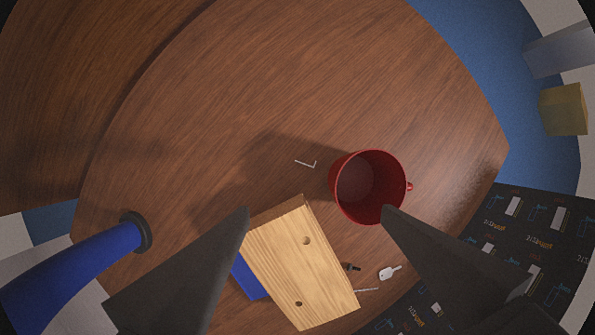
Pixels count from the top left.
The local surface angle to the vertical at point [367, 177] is 90°.
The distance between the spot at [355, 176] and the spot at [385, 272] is 8 inches.
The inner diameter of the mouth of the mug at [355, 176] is 3 inches.
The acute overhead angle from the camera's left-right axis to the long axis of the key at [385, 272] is 18°.
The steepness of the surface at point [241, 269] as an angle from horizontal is 0°.
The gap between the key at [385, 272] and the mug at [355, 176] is 6 inches.
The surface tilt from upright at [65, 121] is 0°.
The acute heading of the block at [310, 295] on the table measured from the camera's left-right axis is 63°.
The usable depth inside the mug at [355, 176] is 4 inches.
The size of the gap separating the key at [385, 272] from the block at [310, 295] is 2 inches.
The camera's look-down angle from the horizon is 87°.
